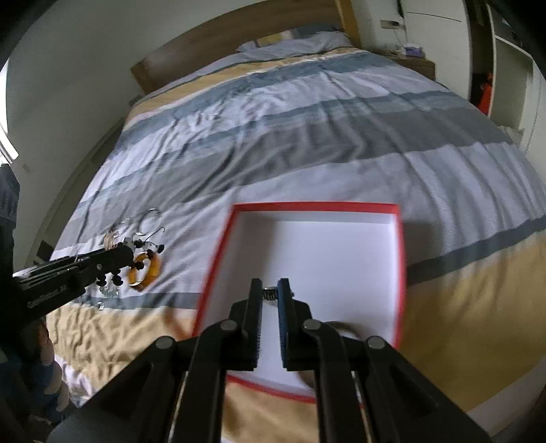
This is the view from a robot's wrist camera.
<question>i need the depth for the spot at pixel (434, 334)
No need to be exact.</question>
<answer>6 inches</answer>
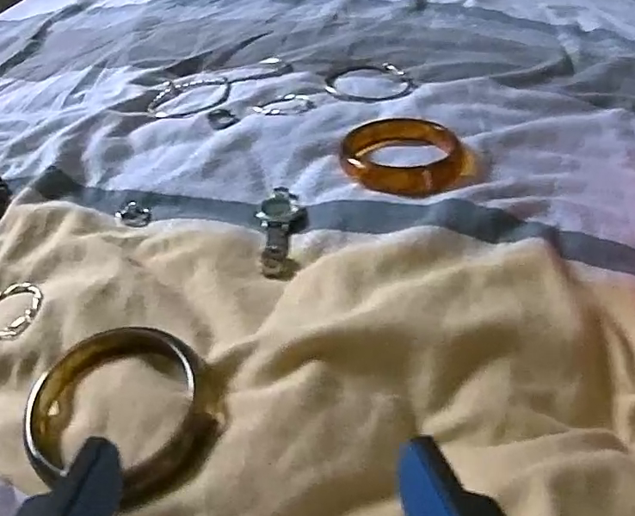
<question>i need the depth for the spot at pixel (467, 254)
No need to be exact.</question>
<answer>10 inches</answer>
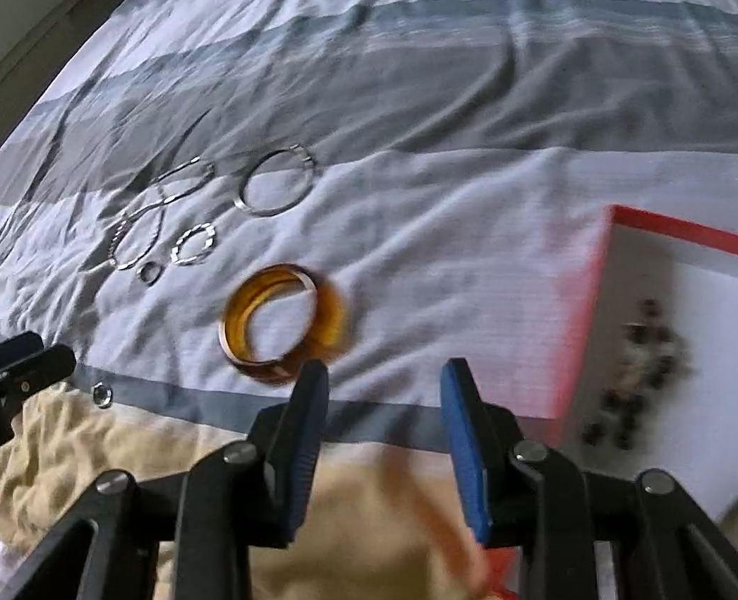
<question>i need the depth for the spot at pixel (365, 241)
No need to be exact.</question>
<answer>11 inches</answer>
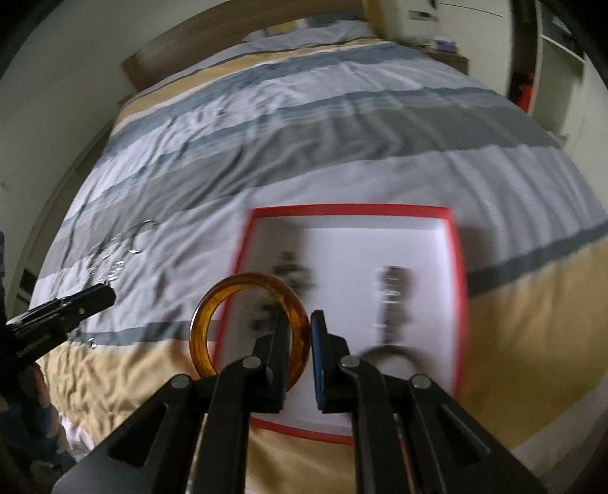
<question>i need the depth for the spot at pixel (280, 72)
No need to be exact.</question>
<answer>26 inches</answer>
